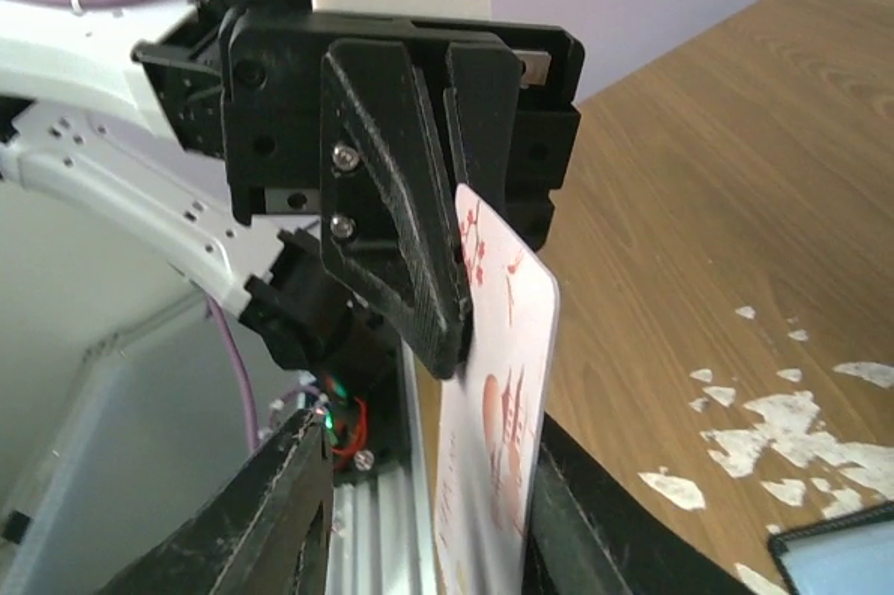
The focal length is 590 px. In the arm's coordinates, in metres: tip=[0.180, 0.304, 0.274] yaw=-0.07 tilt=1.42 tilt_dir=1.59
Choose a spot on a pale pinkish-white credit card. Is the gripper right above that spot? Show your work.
Pale pinkish-white credit card: pixel (492, 406)
Spot straight below the gripper: (460, 482)
Error right in the image: about 0.014 m
Error up in the image: about 0.000 m
Image right, in the arm's axes = (cos(yaw), sin(yaw)) = (cos(-0.07), sin(-0.07)) = (0.998, -0.070)
Image up, in the arm's axes = (-sin(yaw), cos(yaw)) = (0.070, 0.998)
Move = error right * image right + error up * image up = 0.014 * (0.998, -0.070) + 0.000 * (0.070, 0.998) = (0.014, -0.001) m
Target = tip + move = (0.180, 0.304) + (0.014, -0.001) = (0.194, 0.303) m
Distance to move = sqrt(0.014^2 + (-0.001)^2) = 0.014 m
Lined up (within 0.02 m)? 0.014 < 0.02, so yes
